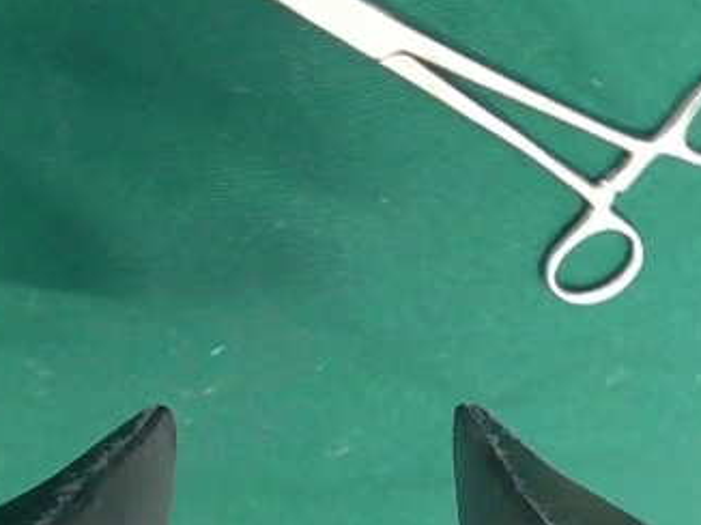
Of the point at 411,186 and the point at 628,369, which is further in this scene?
the point at 628,369

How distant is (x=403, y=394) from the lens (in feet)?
0.702

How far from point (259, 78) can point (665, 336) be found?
148 millimetres

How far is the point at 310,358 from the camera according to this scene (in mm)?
194

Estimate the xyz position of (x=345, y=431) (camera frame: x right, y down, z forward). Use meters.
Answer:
(-0.001, 0.044, 0.217)

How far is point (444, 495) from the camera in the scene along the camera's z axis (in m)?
0.253

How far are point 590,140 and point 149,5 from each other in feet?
0.313

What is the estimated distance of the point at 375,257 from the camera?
17.9 centimetres

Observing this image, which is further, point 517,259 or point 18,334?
point 517,259

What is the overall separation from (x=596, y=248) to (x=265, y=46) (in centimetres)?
10.1

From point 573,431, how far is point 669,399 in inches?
1.33

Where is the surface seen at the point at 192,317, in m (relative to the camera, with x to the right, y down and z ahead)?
(-0.033, 0.011, 0.174)

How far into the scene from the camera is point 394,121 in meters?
0.158

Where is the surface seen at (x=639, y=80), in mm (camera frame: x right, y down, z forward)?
(59, -37, 170)

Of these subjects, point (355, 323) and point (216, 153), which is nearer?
point (216, 153)

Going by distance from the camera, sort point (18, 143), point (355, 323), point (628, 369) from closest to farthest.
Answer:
point (18, 143)
point (355, 323)
point (628, 369)

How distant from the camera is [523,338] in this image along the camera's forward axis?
0.215 m

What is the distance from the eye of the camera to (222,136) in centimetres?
14.9

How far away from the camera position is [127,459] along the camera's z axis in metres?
0.115

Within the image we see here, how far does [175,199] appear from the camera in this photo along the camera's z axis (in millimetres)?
154

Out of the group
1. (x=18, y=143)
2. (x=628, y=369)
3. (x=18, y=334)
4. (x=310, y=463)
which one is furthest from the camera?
(x=628, y=369)

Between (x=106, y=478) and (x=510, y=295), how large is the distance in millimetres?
120

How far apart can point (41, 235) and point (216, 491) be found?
0.308 feet
